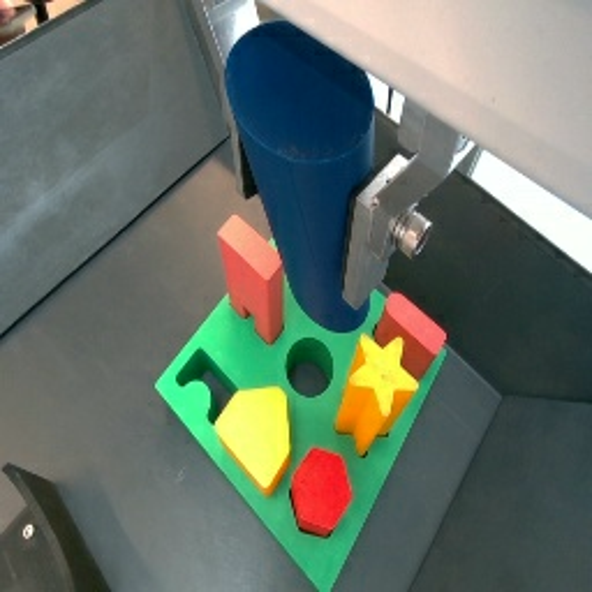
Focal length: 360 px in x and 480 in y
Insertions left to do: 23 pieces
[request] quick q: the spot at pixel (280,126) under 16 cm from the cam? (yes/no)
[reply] yes
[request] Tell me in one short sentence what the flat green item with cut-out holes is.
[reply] It is a shape-sorting puzzle board.
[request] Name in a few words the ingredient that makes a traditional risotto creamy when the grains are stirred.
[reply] Starch from the rice
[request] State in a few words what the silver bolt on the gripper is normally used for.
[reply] Fastening parts together
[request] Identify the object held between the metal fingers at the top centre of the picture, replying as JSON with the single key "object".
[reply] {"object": "blue cylinder"}
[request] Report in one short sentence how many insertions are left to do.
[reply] There are 23 pieces left to insert.
